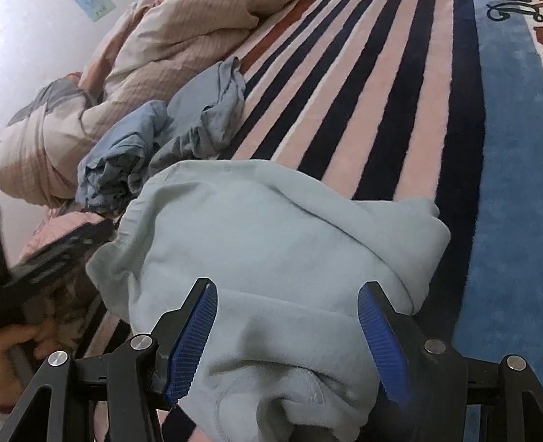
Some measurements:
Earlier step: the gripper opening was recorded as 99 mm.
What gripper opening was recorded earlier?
99 mm
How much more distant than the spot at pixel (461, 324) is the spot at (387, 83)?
0.143 metres.
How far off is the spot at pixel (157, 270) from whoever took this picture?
0.242 metres.
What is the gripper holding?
The gripper doesn't appear to be holding anything.
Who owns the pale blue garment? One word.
Unknown
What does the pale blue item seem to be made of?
It seems to be made of soft fabric.
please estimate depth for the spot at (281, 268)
0.173 metres.
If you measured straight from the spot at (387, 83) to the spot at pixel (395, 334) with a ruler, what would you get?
0.270 metres.
